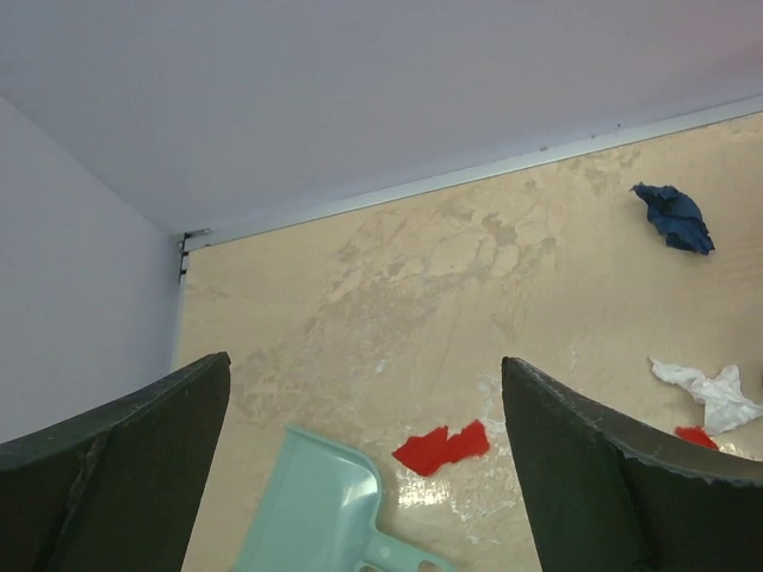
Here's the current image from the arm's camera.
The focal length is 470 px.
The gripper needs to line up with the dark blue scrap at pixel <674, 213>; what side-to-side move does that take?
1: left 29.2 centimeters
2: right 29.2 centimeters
2

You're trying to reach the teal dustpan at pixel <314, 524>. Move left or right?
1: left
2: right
1

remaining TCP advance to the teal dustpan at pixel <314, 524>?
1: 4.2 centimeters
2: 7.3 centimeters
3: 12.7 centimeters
1

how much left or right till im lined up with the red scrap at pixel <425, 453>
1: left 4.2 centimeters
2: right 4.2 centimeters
2

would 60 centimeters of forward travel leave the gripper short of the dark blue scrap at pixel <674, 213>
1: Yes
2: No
2

